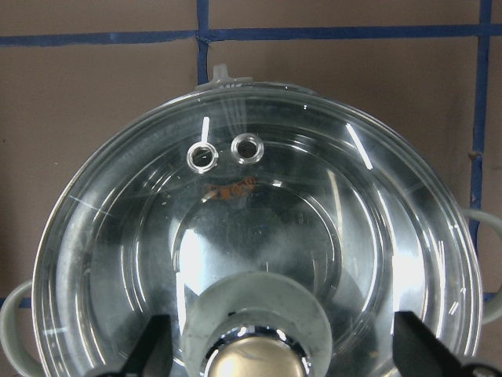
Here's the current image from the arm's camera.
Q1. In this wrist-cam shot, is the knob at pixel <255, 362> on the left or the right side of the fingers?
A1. left

